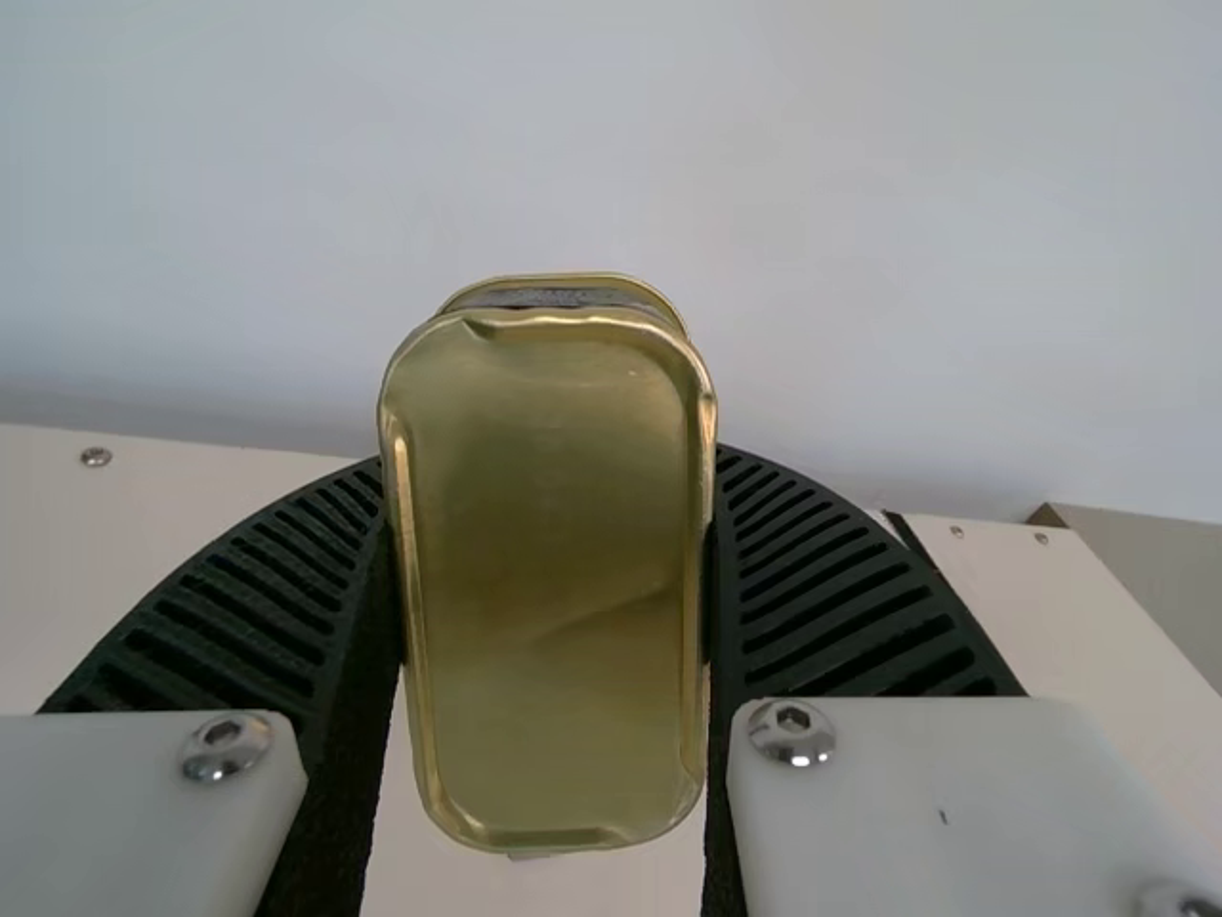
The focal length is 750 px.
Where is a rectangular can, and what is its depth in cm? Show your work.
Pixel: (548, 405)
Edges: (398, 564), (699, 564)
Apparent size = 699 - 398 = 301 px
Actual size ~ 4.4 cm
Distance = focal length * actual size / apparent size = 750 * 4.4 / 301 = 11.0 cm
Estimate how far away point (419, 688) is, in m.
0.113
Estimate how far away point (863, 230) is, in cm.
54.1
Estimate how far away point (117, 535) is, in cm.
37.2
